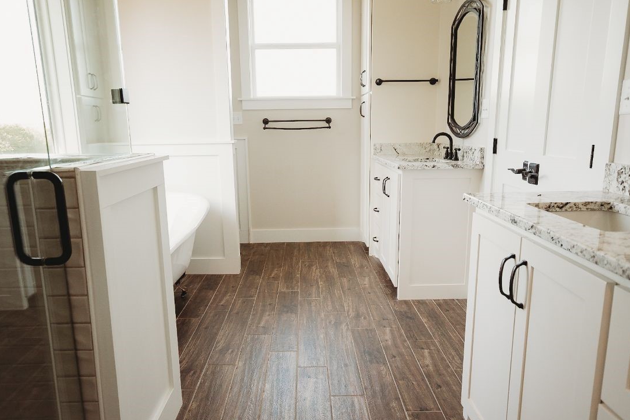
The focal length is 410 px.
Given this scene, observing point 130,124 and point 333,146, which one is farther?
point 333,146

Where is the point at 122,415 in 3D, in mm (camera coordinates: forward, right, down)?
(1050, -498, 532)

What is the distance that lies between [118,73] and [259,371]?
139cm

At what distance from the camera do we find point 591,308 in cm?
81

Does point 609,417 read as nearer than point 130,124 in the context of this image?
Yes

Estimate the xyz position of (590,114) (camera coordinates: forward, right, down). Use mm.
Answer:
(1581, 1054, -363)

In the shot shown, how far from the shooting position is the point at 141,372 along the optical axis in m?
1.23

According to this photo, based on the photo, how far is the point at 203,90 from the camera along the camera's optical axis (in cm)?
303

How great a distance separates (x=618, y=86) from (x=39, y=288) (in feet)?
6.10

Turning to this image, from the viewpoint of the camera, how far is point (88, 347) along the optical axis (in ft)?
3.27

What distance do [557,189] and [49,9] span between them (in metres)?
1.97

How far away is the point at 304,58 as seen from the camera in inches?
152

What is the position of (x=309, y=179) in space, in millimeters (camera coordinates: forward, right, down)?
(3980, -55, -290)

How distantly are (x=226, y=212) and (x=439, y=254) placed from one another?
1.59m

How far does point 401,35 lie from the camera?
318cm

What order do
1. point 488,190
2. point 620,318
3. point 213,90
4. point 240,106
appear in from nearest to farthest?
point 620,318 < point 488,190 < point 213,90 < point 240,106

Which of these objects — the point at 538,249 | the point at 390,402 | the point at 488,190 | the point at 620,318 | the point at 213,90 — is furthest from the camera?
the point at 213,90

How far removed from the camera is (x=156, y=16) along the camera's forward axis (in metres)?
2.93

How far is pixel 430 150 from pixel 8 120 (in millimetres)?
2908

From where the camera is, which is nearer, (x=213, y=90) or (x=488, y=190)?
(x=488, y=190)

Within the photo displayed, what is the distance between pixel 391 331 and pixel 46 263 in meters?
1.77

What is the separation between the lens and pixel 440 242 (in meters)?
2.56

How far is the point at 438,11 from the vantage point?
3164 millimetres
